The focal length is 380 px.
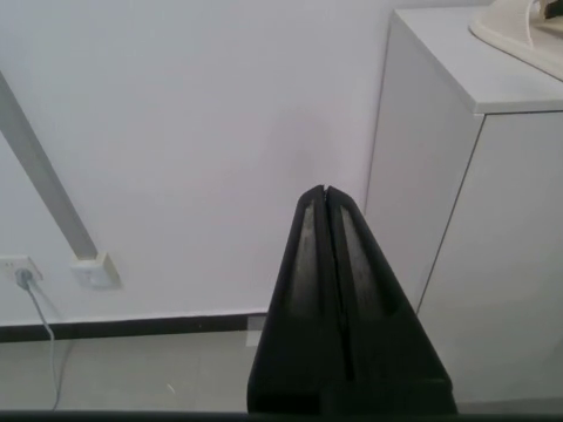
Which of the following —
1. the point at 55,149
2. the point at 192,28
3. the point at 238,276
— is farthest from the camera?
the point at 238,276

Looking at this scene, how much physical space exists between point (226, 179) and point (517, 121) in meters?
0.538

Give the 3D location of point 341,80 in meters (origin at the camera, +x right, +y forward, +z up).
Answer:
(0.100, 0.637, 0.217)

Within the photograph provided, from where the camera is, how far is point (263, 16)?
578 mm

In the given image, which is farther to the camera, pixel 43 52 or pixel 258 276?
pixel 258 276

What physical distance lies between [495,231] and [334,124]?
13.73 inches

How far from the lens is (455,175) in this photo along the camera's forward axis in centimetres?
39.7

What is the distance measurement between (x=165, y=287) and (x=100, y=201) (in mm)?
303

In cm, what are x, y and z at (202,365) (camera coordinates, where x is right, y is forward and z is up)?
(-21.9, 105.6, -42.5)

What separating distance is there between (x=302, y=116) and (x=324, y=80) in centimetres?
7.4

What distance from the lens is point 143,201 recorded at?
0.796m

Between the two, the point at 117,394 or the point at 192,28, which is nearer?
the point at 192,28

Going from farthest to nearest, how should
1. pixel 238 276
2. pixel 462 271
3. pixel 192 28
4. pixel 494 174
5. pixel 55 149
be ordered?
pixel 238 276 > pixel 55 149 > pixel 192 28 > pixel 462 271 > pixel 494 174

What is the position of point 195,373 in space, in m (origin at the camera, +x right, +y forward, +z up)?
(-0.235, 1.041, -0.441)

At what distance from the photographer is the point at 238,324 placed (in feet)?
3.594

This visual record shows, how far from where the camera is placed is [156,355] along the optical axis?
3.528 ft

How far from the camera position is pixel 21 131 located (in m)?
0.676

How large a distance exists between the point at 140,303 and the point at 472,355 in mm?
804

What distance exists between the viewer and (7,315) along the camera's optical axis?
105.0cm

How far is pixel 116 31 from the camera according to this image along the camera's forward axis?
1.916ft

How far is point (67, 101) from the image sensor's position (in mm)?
652

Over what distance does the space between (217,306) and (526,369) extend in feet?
2.410

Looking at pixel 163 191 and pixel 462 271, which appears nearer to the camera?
pixel 462 271
